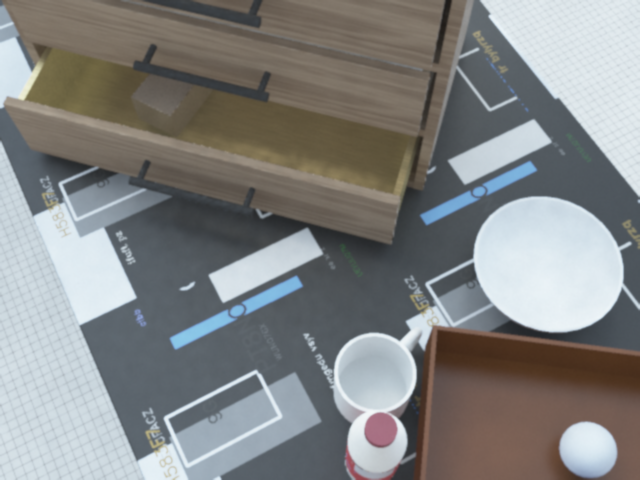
Tell me the distance from the viewpoint to pixel (x=594, y=253).
Answer: 93.7 centimeters
Tell me the distance from the viewpoint to the bottle located at (x=375, y=446).
Answer: 70.8 centimeters
Tell me the distance from the viewpoint to the mug located at (x=375, y=374).
Answer: 89.2 centimeters
Tell me the distance from the viewpoint to pixel (x=514, y=89).
Answer: 106.6 centimeters
Tell me the distance from the viewpoint to the ball located at (x=588, y=450).
Answer: 80.2 centimeters
Tell me the distance from the viewpoint to the bowl located at (x=548, y=264).
Answer: 95.0 centimeters
